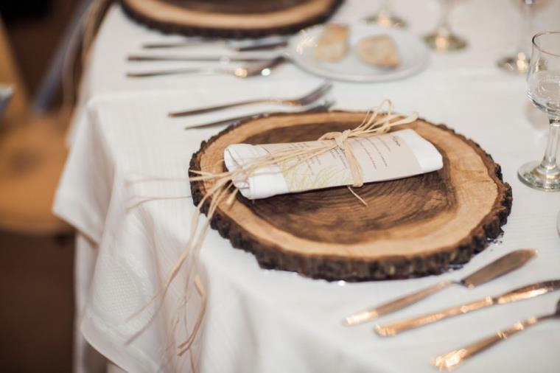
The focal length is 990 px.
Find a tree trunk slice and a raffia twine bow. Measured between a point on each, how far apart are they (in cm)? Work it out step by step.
Tree trunk slice: at (352, 226), depth ≈ 95.4 cm
Raffia twine bow: at (279, 157), depth ≈ 100.3 cm
Offset across the image ≈ 9.8 cm
Depth offset = 100.3 - 95.4 = 4.9 cm
Total distance = sqrt(offset across the image^2 + depth offset^2) = sqrt(9.8^2 + 4.9^2) = 11.0 cm
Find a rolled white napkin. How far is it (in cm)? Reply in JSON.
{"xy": [334, 164], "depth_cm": 100.8}
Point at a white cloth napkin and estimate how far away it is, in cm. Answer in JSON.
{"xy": [280, 185], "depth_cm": 97.9}
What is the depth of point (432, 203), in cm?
99.1
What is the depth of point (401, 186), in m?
1.017
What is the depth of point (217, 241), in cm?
97.8
